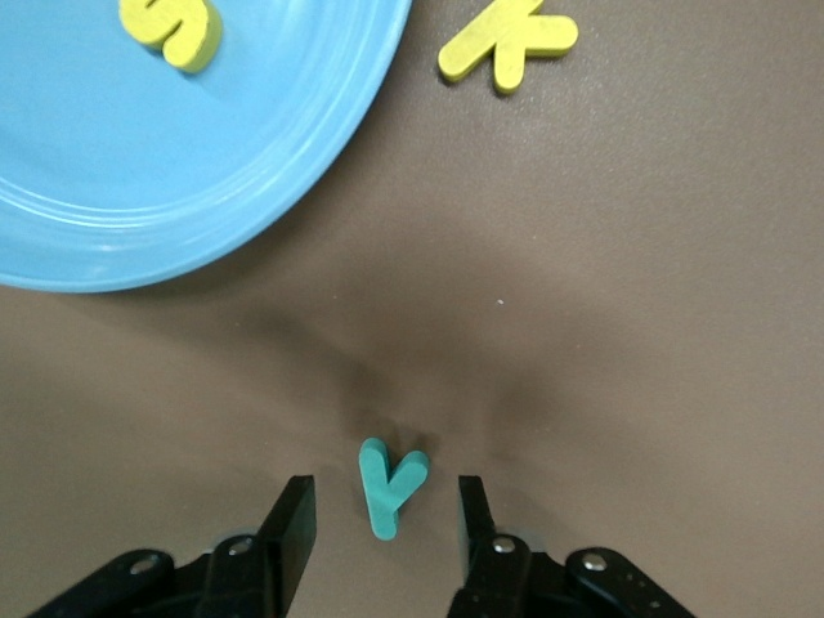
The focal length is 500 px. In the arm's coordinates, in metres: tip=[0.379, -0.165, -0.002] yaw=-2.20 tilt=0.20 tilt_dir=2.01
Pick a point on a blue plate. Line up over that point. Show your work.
Blue plate: pixel (195, 193)
Spot straight below the gripper: (386, 496)
Offset right in the picture ≈ -0.054 m
Offset up in the picture ≈ 0.100 m
Picture right, in the arm's axes = (cos(yaw), sin(yaw)) = (cos(-2.20), sin(-2.20)) = (-0.589, -0.808)
Picture up, in the arm's axes = (-sin(yaw), cos(yaw)) = (0.808, -0.589)
Move = offset right × picture right + offset up × picture up = -0.054 × (-0.589, -0.808) + 0.100 × (0.808, -0.589) = (0.113, -0.015) m
Target = tip + move = (0.379, -0.165) + (0.113, -0.015) = (0.492, -0.180) m
Length of the move = √(0.113² + (-0.015)²) = 0.114 m
Lined up to begin with (within 0.02 m)? 0.114 ≥ 0.02, so no
